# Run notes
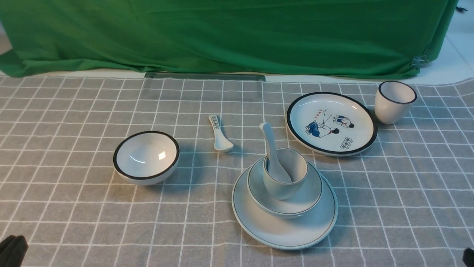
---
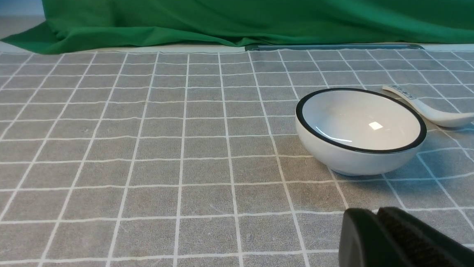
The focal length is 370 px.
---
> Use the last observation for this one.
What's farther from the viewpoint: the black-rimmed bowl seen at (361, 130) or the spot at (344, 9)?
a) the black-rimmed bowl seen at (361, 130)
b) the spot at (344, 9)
b)
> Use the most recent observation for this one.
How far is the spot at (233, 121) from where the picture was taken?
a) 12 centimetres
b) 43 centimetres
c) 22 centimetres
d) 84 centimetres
b)
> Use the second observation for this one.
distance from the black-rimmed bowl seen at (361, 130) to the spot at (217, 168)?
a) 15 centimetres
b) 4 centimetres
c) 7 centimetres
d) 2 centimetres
a)
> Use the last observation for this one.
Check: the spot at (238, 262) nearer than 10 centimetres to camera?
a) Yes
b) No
b)
